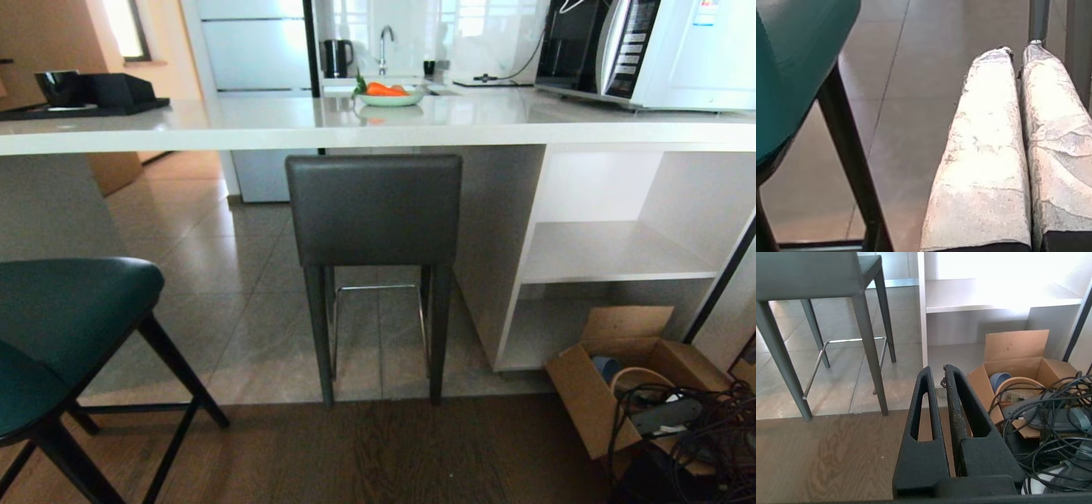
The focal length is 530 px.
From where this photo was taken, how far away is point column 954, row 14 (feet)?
7.0 feet
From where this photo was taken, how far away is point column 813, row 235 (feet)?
3.8 feet
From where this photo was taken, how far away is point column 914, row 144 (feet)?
4.6 feet
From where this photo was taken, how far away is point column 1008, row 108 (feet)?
0.4 feet
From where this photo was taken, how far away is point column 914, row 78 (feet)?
5.6 feet
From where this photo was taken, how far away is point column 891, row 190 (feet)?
4.1 feet
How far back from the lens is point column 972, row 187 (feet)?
0.3 feet
